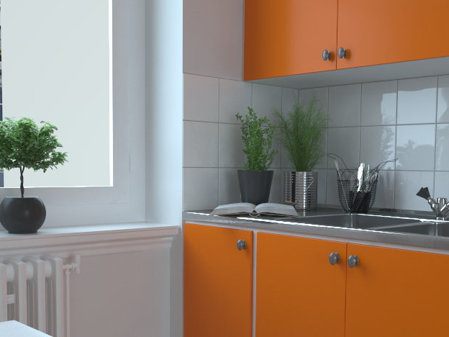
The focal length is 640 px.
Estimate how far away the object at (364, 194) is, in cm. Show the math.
Opposite edges: (363, 181), (363, 213)
Real size ≈ 13.4 cm
Apparent size = 213 − 181 = 32 px
Depth = focal length × real size ÷ apparent size = 640 × 13.4 ÷ 32 = 268.0 cm
